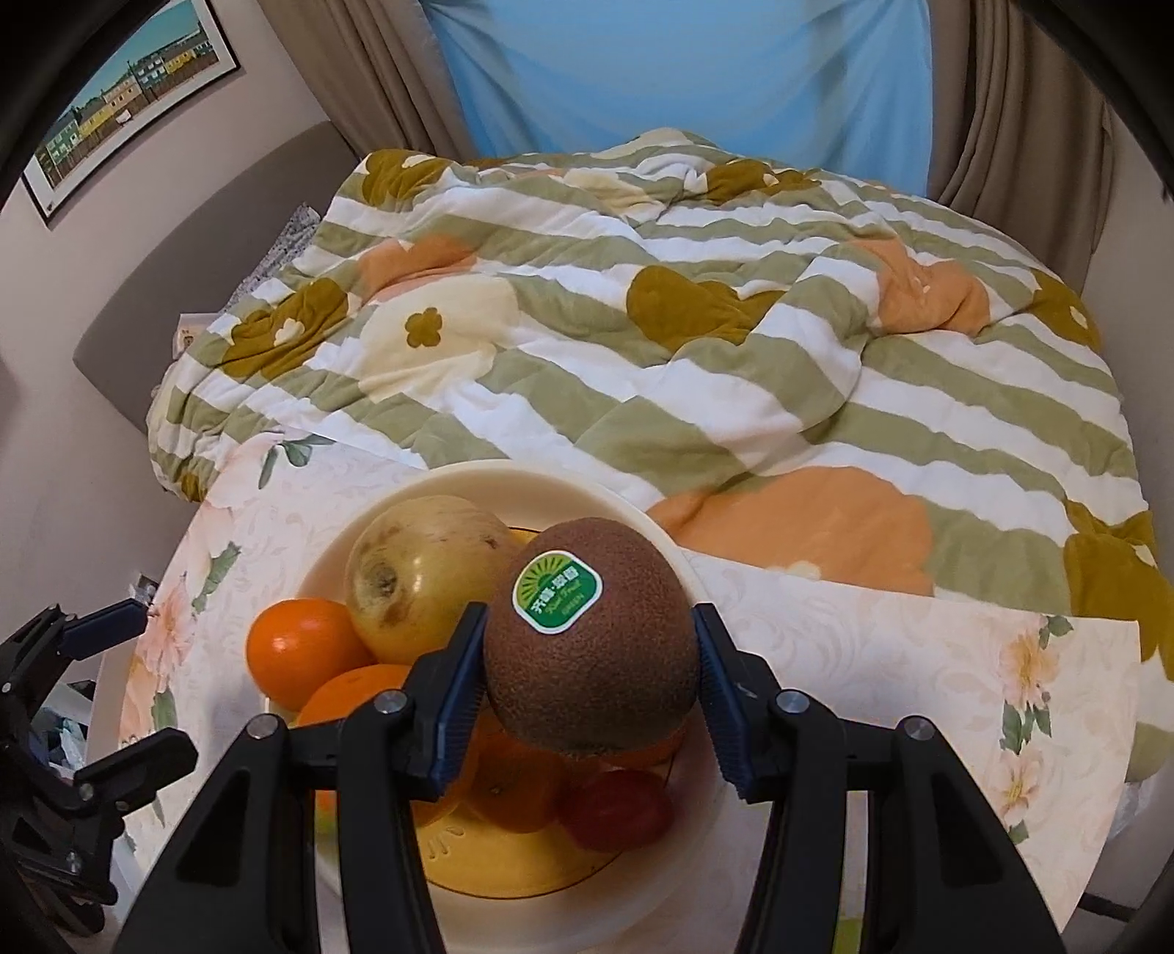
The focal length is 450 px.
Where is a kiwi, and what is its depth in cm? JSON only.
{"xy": [591, 638], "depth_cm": 8.9}
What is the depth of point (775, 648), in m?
0.16
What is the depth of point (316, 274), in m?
0.78
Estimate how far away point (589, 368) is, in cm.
51.4
